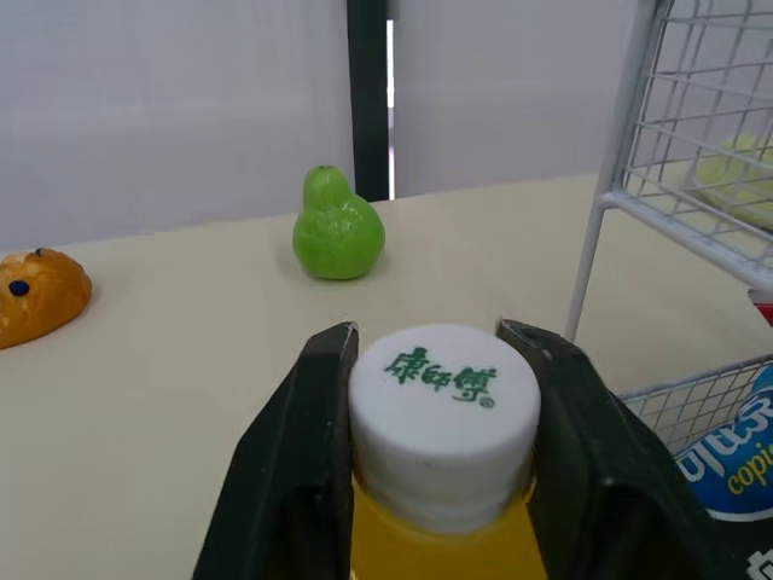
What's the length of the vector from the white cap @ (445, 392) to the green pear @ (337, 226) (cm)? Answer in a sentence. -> Measured point to point, the white cap @ (445, 392) and the green pear @ (337, 226) are 30.1 cm apart.
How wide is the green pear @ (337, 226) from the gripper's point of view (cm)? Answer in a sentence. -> Width-wise, the green pear @ (337, 226) comes in at 6.8 cm.
